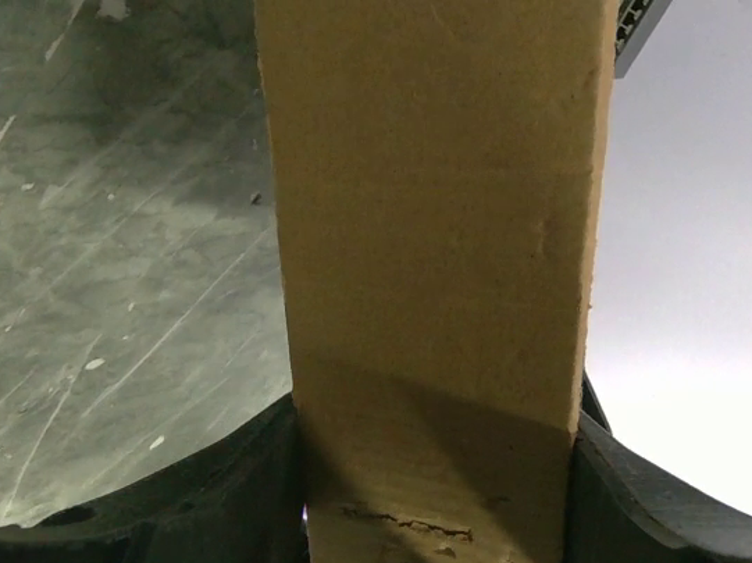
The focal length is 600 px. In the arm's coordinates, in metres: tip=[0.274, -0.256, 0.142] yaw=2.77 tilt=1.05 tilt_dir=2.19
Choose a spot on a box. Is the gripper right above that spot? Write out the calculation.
Box: at (437, 98)
Going straight down, the gripper lands at: (55, 139)
Gap right in the image ≈ 0.037 m
Gap up in the image ≈ 0.064 m
Image right, in the arm's axes = (cos(yaw), sin(yaw)) = (cos(2.77), sin(2.77)) = (-0.932, 0.363)
Image up, in the arm's axes = (-sin(yaw), cos(yaw)) = (-0.363, -0.932)
Move = gap right · image right + gap up · image up = 0.037 · (-0.932, 0.363) + 0.064 · (-0.363, -0.932) = (-0.058, -0.046) m
Target = tip + move = (0.274, -0.256) + (-0.058, -0.046) = (0.216, -0.302) m
Distance to move = √((-0.058)² + (-0.046)²) = 0.074 m
Lined up (within 0.02 m)? 0.074 ≥ 0.02, so no
